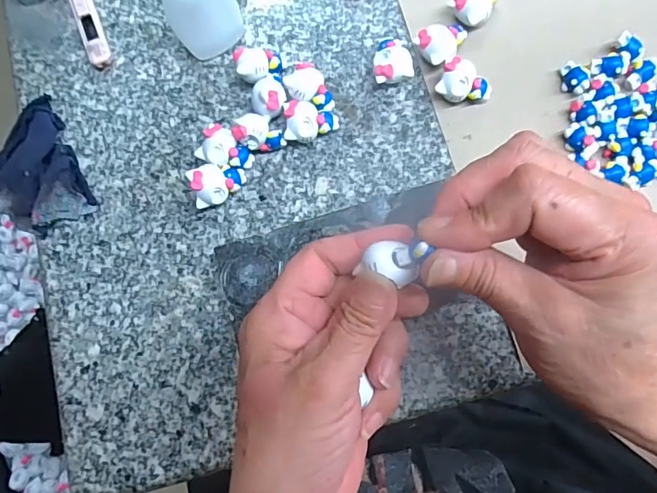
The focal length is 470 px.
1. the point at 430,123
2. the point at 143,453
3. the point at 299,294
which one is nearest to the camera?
the point at 299,294

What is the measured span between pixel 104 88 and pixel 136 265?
0.433ft

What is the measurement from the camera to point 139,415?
0.948 ft

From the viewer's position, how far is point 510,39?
0.323 m

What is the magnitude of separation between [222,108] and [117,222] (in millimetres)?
105

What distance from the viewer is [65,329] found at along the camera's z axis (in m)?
0.303

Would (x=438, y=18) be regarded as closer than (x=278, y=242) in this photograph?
No

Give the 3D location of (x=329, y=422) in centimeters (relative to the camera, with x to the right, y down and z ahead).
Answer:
(0.0, 6.8, 18.2)

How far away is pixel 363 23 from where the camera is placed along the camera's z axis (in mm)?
333

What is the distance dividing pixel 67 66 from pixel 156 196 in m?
0.124

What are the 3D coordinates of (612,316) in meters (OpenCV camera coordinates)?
(0.099, 0.024, 0.162)

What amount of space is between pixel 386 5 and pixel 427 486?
32.0 cm

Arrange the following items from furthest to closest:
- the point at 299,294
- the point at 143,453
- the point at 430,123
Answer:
the point at 430,123 → the point at 143,453 → the point at 299,294

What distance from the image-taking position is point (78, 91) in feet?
1.107

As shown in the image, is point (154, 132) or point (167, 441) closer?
point (167, 441)

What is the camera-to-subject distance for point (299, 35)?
13.17 inches

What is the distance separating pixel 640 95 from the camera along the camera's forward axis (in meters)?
0.295

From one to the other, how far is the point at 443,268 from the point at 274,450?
95mm

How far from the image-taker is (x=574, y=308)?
165 millimetres

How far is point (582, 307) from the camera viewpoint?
164mm

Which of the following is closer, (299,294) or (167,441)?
(299,294)

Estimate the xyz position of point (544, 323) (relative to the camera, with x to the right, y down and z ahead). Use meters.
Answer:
(0.078, 0.028, 0.169)

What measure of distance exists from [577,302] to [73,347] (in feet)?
0.941
